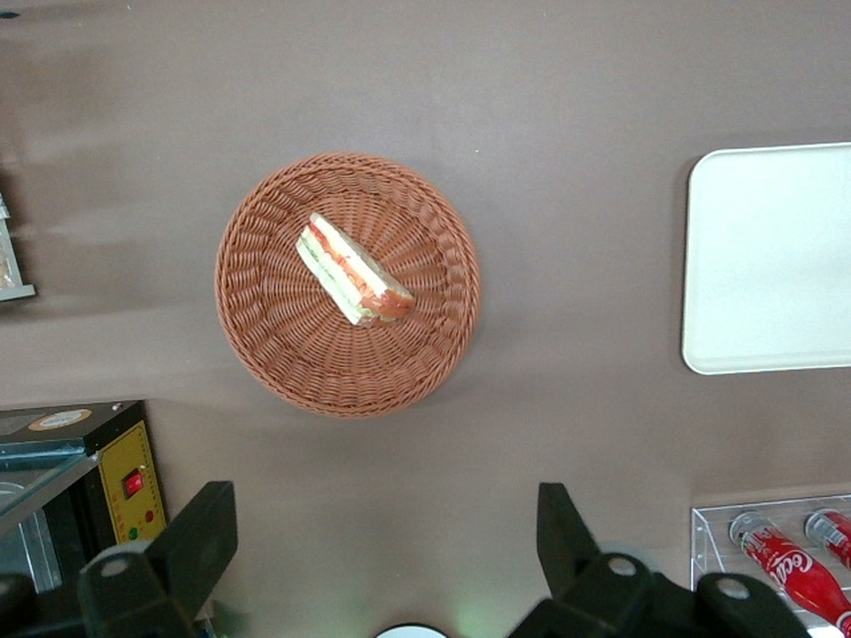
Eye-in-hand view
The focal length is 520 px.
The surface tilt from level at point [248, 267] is 54 degrees.
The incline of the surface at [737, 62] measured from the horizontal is 0 degrees.
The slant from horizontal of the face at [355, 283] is 40 degrees.
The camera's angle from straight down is 11 degrees.
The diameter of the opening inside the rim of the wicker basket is 10.9 inches.
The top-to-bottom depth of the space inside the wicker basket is 1.7 inches.
